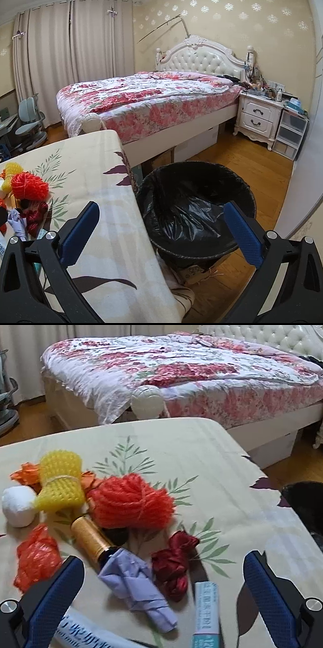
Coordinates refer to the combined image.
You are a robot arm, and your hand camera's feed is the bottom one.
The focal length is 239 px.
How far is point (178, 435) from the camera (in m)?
0.401
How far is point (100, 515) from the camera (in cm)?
20.3
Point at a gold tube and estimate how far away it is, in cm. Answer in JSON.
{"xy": [92, 538], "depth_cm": 20.6}
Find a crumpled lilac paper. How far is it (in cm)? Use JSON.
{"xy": [136, 588], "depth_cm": 16.7}
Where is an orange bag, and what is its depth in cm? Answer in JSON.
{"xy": [38, 558], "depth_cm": 16.0}
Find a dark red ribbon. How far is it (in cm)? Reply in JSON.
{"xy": [174, 564], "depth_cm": 18.9}
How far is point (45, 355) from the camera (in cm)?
152.5
